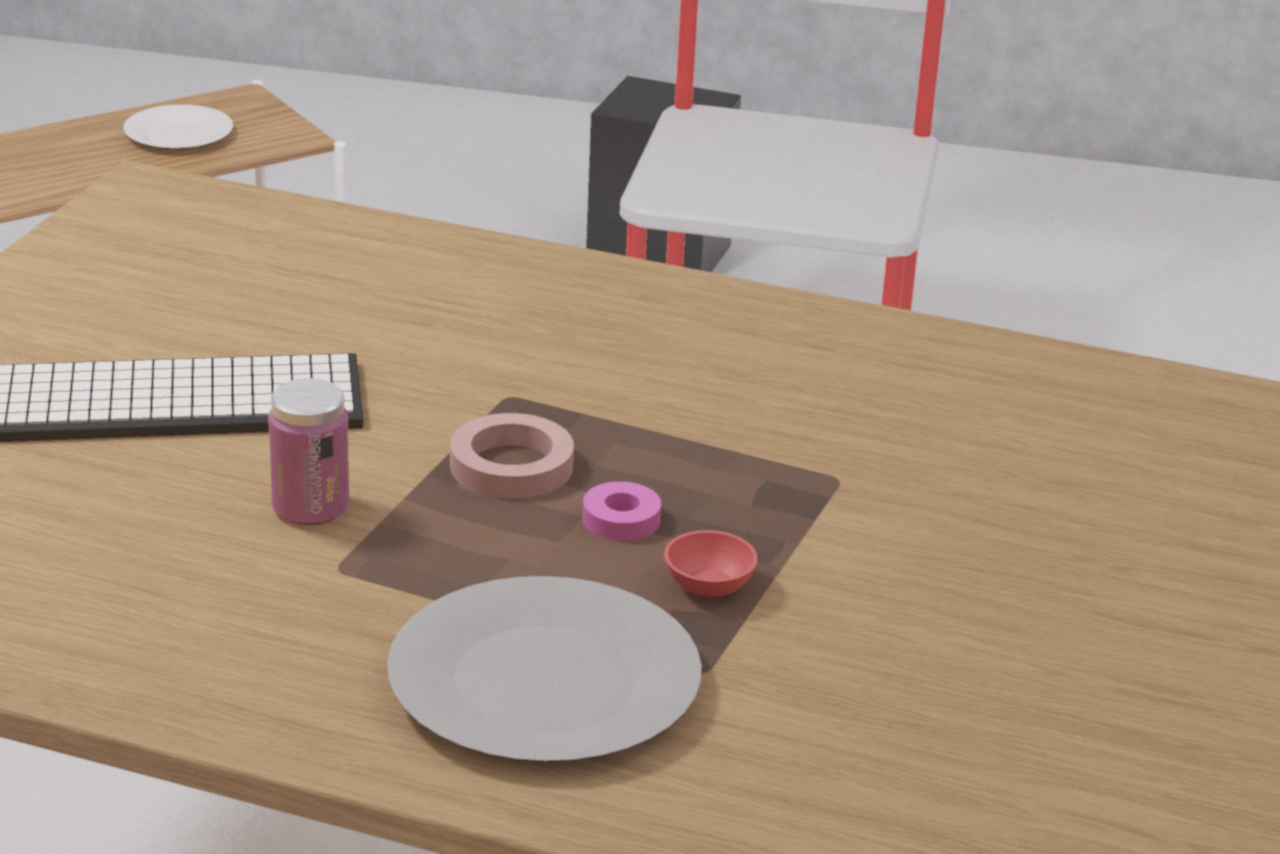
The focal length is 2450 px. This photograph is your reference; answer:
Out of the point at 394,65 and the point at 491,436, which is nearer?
the point at 491,436

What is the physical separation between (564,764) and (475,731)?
0.245 feet

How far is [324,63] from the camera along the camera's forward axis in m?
5.154

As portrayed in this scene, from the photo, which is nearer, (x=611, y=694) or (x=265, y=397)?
(x=611, y=694)

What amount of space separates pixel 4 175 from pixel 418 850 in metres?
1.062

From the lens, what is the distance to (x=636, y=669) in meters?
2.004

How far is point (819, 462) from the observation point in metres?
2.315

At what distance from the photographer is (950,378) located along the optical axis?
2.469 metres

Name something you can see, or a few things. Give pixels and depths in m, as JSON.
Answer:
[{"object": "jar", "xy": [309, 451], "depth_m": 2.137}]

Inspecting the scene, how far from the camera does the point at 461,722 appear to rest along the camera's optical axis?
1.922 meters

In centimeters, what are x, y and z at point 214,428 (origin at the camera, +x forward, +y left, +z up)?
(230.6, 40.0, -0.1)

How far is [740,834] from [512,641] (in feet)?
0.969

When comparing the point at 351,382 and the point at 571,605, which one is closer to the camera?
the point at 571,605

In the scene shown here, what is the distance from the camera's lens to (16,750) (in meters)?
3.143

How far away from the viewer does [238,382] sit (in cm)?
236.5

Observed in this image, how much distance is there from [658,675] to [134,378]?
0.674 meters

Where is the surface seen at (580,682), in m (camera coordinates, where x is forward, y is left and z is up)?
(1.987, 0.048, -0.207)

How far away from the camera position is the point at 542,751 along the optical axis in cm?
188.8
